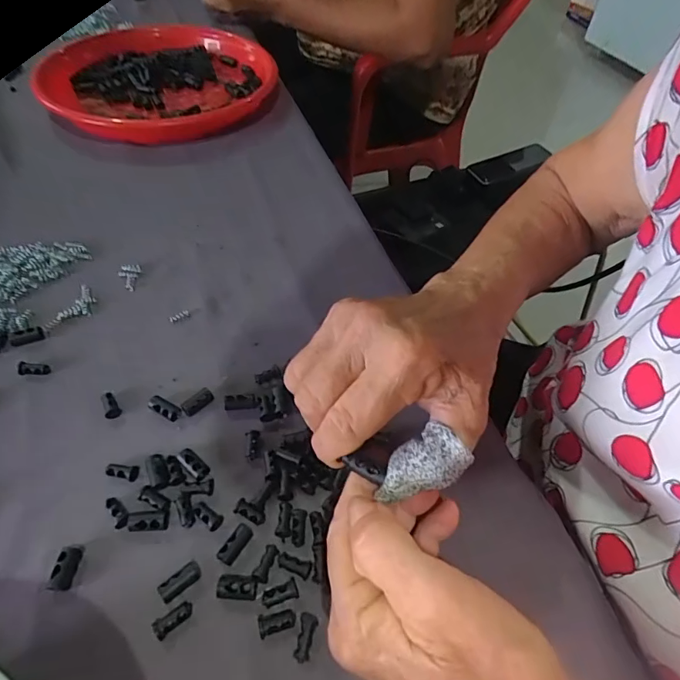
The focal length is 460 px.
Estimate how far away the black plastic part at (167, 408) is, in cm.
27.5
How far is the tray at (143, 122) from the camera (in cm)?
51.8
